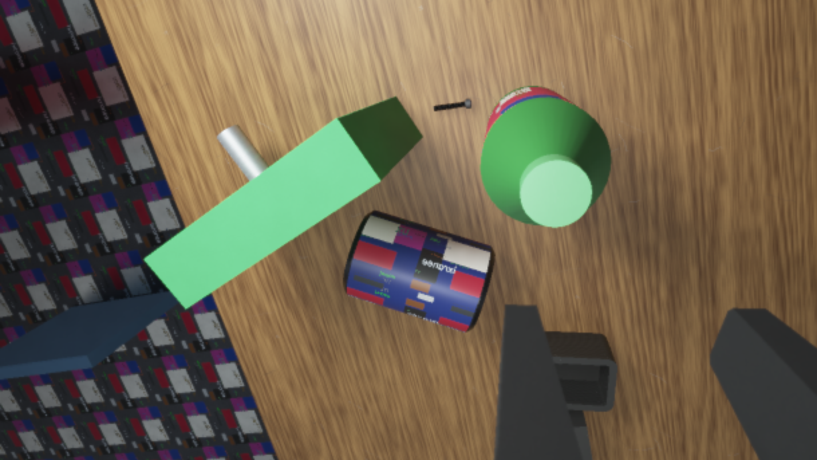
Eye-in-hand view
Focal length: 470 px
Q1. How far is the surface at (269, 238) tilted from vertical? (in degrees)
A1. 90°

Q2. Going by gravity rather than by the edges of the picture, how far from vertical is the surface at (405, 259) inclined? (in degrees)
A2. 56°

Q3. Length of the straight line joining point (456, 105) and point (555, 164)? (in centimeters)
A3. 19.1 centimetres

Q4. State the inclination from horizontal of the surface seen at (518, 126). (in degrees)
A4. 60°

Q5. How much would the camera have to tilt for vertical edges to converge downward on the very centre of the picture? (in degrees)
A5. 23°

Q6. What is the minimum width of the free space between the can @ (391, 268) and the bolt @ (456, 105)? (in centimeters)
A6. 9.2 centimetres

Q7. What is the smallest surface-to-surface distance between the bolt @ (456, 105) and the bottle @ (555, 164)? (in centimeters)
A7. 1.6 centimetres

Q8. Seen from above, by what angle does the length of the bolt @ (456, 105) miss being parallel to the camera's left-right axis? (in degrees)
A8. 10°

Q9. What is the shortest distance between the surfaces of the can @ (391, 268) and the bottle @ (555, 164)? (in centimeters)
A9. 5.9 centimetres

